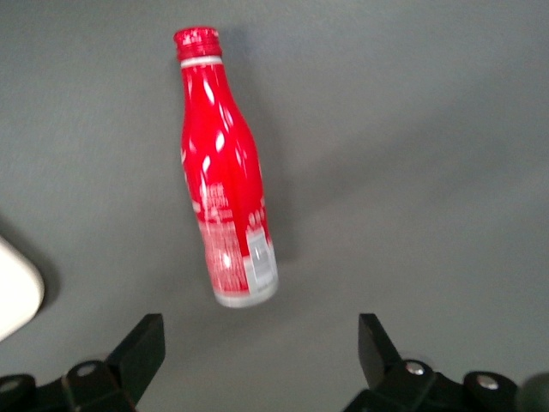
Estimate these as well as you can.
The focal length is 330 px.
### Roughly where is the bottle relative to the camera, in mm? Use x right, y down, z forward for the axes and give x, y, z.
(-36, 0, 209)

